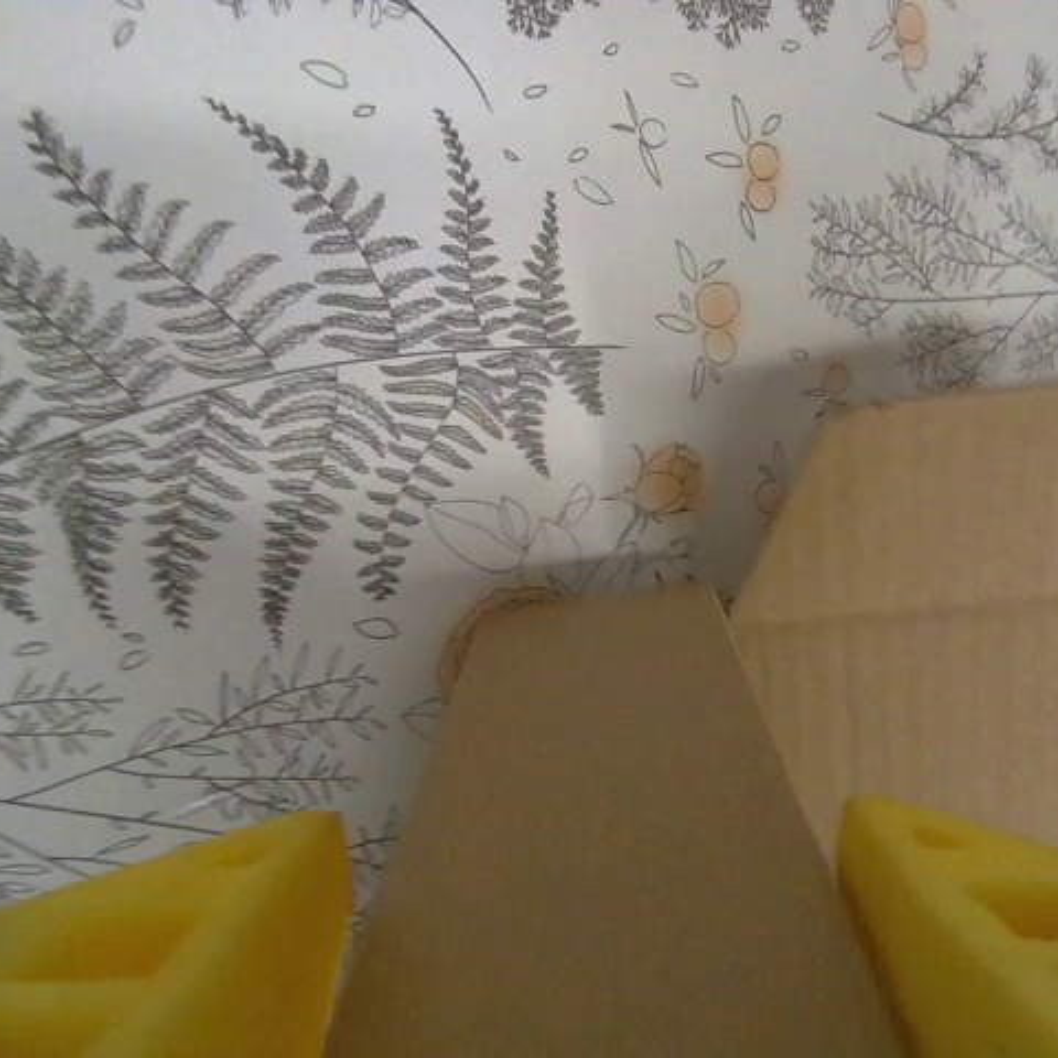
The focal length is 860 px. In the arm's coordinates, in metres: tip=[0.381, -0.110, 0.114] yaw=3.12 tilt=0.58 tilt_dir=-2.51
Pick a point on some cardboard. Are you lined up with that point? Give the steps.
Cardboard: at (611, 887)
Where the gripper would land: (588, 844)
Offset right in the image: about -0.003 m
Offset up in the image: about 0.000 m
Image right, in the arm's axes = (cos(yaw), sin(yaw)) = (cos(3.12), sin(3.12)) = (-1.000, 0.022)
Image up, in the arm's axes = (-sin(yaw), cos(yaw)) = (-0.022, -1.000)
Move = offset right * image right + offset up * image up = -0.003 * (-1.000, 0.022) + 0.000 * (-0.022, -1.000) = (0.003, 0.000) m
Target = tip + move = (0.381, -0.110) + (0.003, 0.000) = (0.384, -0.110) m
Length of the move = sqrt(0.003^2 + 0.000^2) = 0.003 m
Lined up (within 0.02 m)? 0.003 < 0.02, so yes
